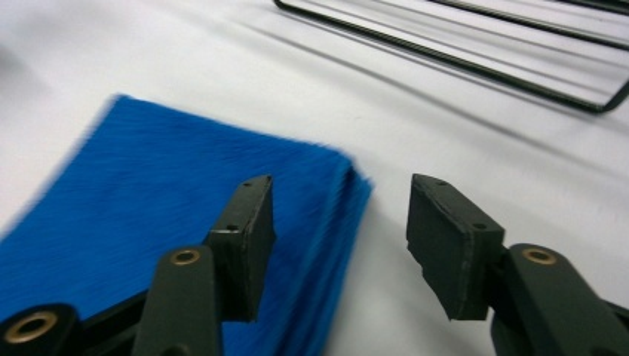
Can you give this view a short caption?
Folded blue cloth near black wire rack
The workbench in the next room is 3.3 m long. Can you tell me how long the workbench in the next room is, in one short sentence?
The workbench in the next room is 3.3 m long.
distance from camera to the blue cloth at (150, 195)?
158 mm
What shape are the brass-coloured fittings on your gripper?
Round, like rings
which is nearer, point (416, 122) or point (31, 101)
Point (416, 122)
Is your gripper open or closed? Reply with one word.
Open
